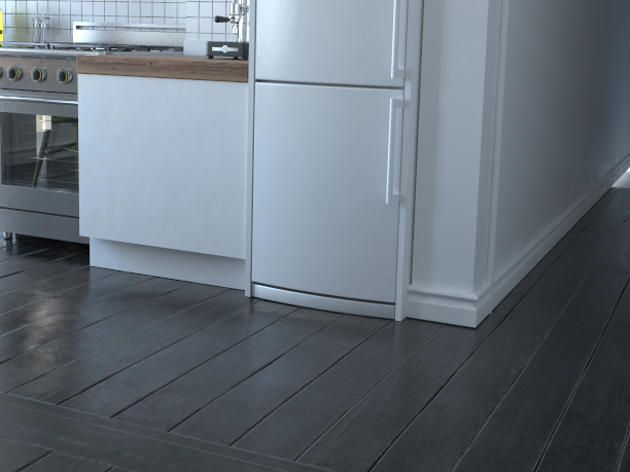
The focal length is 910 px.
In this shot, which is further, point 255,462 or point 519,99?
point 519,99

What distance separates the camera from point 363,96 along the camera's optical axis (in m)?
3.08

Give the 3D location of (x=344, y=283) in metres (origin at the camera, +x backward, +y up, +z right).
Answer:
(-3.24, -0.17, 0.11)

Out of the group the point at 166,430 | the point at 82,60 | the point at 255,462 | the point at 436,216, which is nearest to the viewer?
the point at 255,462

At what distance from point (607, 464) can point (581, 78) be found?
10.1ft

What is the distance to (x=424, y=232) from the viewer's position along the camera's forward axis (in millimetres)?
3176

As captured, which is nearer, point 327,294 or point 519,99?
point 327,294

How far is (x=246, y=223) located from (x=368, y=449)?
137cm

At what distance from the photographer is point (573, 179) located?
492 cm

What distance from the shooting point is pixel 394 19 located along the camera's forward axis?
2.96m

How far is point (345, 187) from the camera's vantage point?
10.4ft

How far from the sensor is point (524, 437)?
90.4 inches

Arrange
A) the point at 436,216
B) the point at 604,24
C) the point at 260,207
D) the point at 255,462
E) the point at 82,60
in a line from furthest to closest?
1. the point at 604,24
2. the point at 82,60
3. the point at 260,207
4. the point at 436,216
5. the point at 255,462

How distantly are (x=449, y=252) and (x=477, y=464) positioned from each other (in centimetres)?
111

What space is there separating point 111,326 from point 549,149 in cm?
219

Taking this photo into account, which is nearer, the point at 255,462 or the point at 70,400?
the point at 255,462

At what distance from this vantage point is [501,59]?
3115mm

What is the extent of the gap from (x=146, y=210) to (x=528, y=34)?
166 cm

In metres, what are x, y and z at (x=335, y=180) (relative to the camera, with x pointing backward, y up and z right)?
(-3.18, 0.20, 0.07)

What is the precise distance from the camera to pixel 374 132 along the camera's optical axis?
3.10 m

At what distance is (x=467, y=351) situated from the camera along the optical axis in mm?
2916

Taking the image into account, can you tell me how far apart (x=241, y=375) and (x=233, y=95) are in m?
1.14

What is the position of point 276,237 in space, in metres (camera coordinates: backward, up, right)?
(-3.34, 0.00, -0.14)
